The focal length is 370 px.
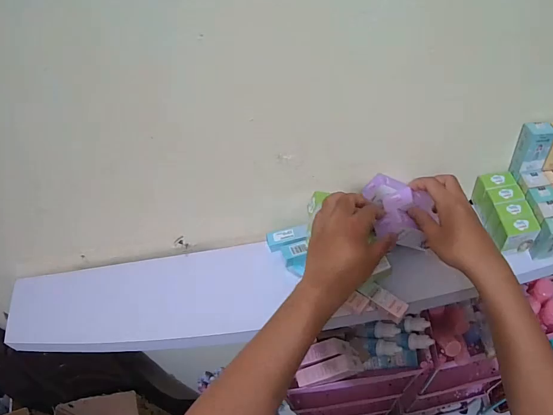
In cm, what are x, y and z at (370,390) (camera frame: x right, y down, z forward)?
(25.4, 54.2, 95.9)

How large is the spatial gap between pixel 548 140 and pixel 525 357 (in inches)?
13.00

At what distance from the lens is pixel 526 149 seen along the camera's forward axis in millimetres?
444

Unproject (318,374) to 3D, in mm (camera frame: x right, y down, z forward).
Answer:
(62, 293, 596)

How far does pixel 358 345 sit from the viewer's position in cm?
64.3

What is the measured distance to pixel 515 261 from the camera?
47.3 cm

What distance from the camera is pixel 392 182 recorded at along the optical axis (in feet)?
1.638

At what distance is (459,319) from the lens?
625mm

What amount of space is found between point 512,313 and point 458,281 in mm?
162

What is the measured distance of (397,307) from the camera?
46.2 cm

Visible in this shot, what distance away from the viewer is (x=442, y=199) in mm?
409

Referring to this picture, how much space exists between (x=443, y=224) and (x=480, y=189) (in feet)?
0.585

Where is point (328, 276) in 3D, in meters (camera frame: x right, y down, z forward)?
(0.054, 0.074, 0.386)

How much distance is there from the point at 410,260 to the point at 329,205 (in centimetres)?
15.9

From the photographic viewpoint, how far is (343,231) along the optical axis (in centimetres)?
41.5

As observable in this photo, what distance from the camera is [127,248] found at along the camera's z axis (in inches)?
24.39
